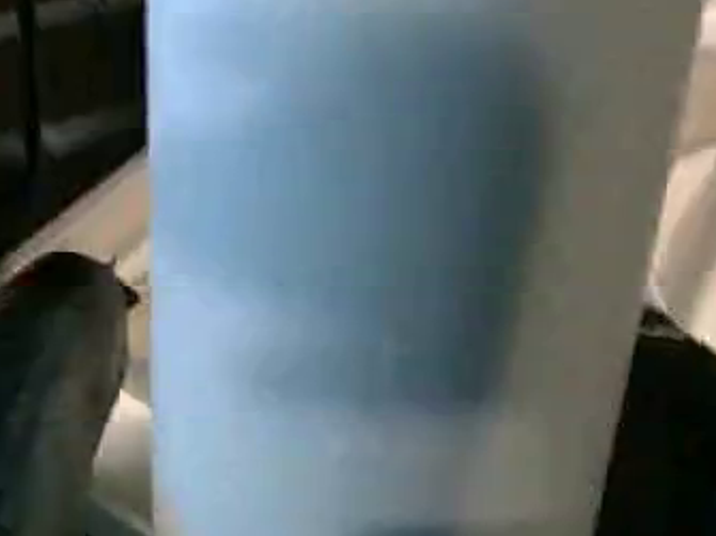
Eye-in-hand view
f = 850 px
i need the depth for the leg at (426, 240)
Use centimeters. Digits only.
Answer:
6
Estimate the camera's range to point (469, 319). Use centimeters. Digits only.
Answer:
6
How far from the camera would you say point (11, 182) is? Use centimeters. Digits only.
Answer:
45
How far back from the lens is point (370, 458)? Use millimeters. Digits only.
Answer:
65
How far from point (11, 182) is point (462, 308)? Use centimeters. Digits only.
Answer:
44
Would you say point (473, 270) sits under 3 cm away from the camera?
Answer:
no
